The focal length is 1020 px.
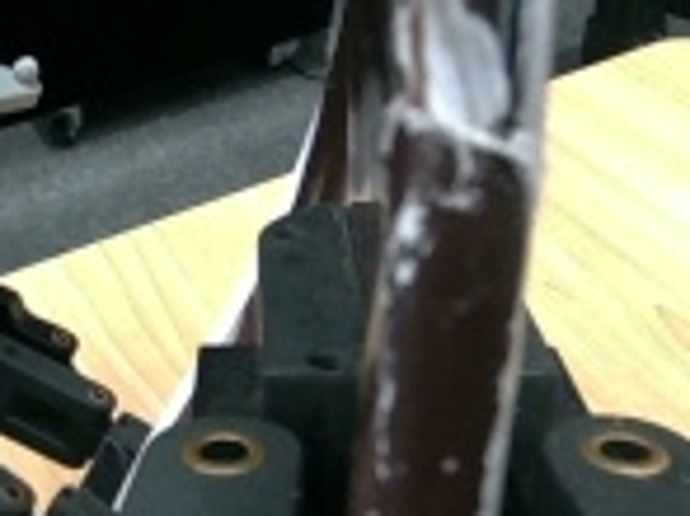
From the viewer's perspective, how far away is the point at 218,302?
1.363 feet

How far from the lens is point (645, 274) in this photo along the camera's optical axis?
420 millimetres

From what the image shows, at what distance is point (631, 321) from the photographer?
0.398 meters

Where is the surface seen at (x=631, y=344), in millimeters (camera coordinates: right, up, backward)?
(106, -32, -389)

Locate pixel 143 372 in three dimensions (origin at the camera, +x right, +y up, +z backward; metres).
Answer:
(-0.077, -0.043, -0.384)

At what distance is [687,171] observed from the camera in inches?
18.72

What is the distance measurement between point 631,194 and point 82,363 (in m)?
0.249

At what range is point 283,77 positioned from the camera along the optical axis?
5.943ft

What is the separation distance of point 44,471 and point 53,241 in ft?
3.812

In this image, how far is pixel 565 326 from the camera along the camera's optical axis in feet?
1.303

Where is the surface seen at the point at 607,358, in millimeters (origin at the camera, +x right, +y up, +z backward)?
(96, -37, -383)

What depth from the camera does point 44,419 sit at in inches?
9.57

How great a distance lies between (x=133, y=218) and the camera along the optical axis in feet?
4.914

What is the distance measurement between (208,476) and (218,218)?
0.394 metres

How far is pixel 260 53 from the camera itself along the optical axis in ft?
5.420
